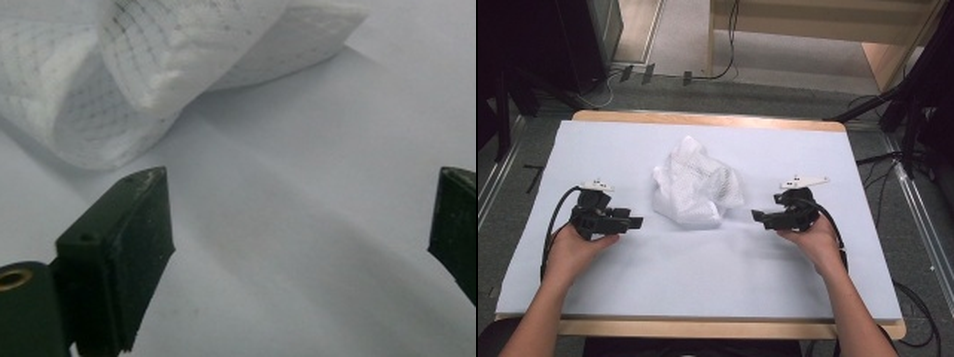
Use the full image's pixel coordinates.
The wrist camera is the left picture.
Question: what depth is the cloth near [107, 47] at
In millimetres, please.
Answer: It's 127 mm away.

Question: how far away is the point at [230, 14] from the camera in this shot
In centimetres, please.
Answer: It's roughly 11.7 cm from the lens.

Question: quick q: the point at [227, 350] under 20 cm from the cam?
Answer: Yep

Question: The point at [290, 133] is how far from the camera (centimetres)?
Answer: About 16.4 cm.

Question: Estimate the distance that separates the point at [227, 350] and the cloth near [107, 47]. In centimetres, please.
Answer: I'd say 10.5 cm.

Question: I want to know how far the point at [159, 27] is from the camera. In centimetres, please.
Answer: The point at [159, 27] sits about 11.8 cm away.

